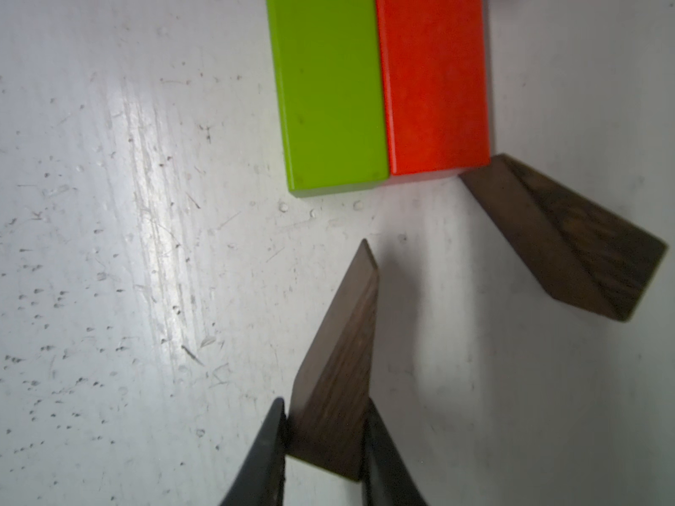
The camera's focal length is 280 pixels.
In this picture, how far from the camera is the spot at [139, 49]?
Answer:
Close to 3.9in.
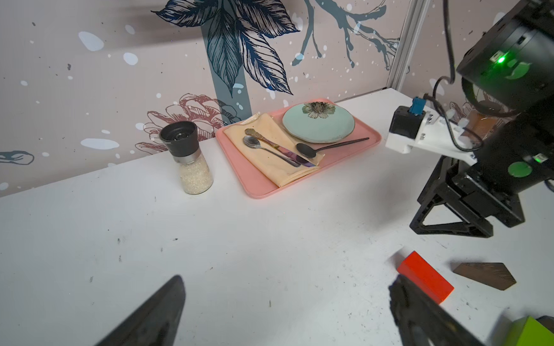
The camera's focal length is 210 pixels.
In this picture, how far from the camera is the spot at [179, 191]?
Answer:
Close to 18.0in.
